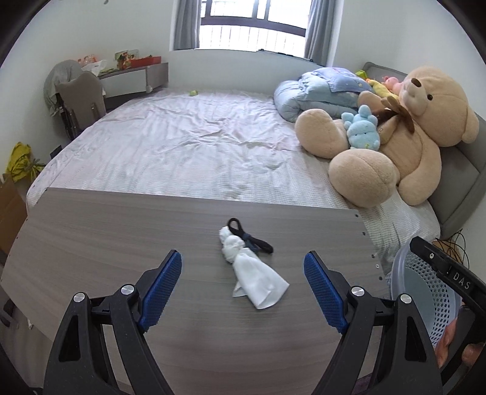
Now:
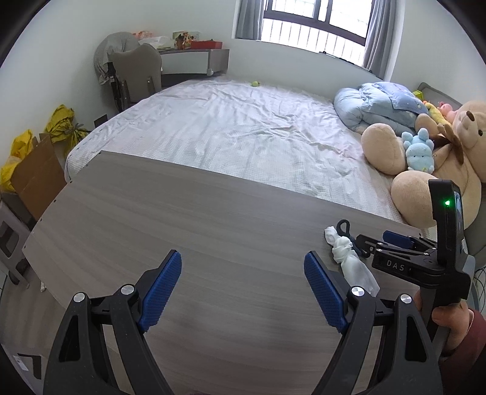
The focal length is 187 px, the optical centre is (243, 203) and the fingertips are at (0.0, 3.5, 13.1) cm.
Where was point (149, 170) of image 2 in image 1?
[86, 201]
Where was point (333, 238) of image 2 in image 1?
[224, 238]
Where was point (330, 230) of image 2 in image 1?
[222, 230]
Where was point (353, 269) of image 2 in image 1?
[242, 268]
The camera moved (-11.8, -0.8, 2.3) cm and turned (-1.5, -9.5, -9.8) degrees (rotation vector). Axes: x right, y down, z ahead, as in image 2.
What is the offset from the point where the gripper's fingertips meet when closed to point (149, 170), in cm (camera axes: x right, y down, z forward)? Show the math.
Same point in image 1: (86, 201)
Lens distortion: too large to triangulate
Estimated depth ≈ 30.9 cm
Right of the camera ≈ -17.2 cm
Down from the camera ≈ -6.0 cm
From the fingertips = (right, down, depth) - fingertips = (-17.2, -6.0, 30.9) - (0.0, 3.5, 13.1) = (-17.2, -9.5, 17.8) cm
Between the fingers? no
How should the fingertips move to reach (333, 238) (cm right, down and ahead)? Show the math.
Same point in image 1: (224, 238)
Lens distortion: too large to triangulate
Estimated depth ≈ 23.8 cm
Right of the camera ≈ 12.8 cm
Down from the camera ≈ 5.0 cm
From the fingertips = (right, down, depth) - fingertips = (12.8, 5.0, 23.8) - (0.0, 3.5, 13.1) = (12.8, 1.5, 10.7) cm
Between the fingers? no
